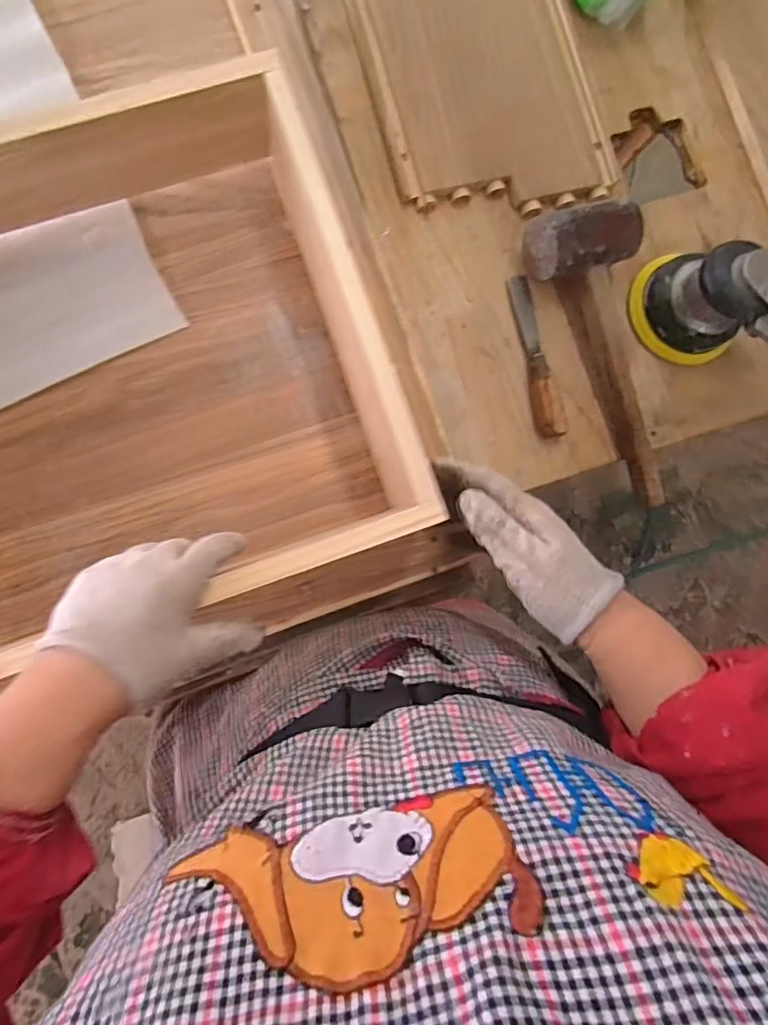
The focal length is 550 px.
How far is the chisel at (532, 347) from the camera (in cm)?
55.3
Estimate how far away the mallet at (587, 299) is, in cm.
53.5
